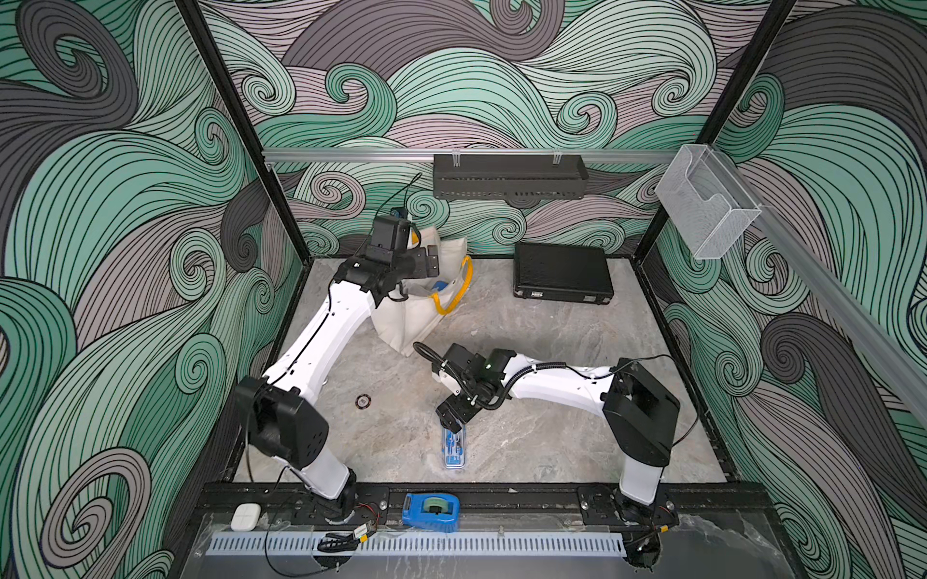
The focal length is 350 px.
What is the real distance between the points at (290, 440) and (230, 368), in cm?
56.7
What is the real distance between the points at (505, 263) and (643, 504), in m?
0.780
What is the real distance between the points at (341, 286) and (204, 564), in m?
0.650
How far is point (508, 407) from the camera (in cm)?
89.4
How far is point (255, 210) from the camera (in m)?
0.982
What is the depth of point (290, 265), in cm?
118.4
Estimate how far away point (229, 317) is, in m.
0.870
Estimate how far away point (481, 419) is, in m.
0.875
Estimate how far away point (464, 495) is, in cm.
77.5
